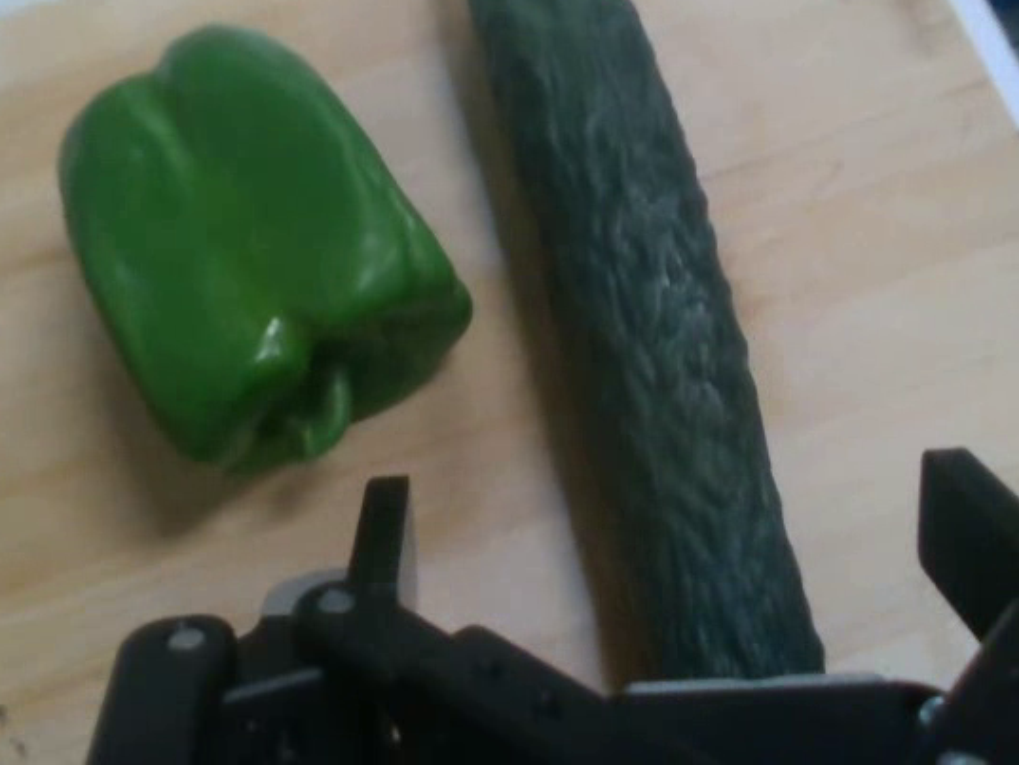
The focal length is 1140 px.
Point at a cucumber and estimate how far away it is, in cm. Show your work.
Location: (642, 295)
Opposite edges: (551, 295), (716, 250)
Size in pixels = sqrt((716 - 551)^2 + (295 - 250)^2) = 171 px
Real size ≈ 3.6 cm
Distance = focal length * real size / size in pixels = 1140 * 3.6 / 171 = 24.0 cm
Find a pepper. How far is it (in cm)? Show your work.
Location: (274, 289)
Opposite edges: (113, 337), (380, 160)
Size in pixels = sqrt((380 - 113)^2 + (337 - 160)^2) = 320 px
Real size ≈ 5.9 cm
Distance = focal length * real size / size in pixels = 1140 * 5.9 / 320 = 21.0 cm
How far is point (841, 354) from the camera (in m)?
0.267
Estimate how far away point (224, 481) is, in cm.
26.0
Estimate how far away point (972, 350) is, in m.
0.267
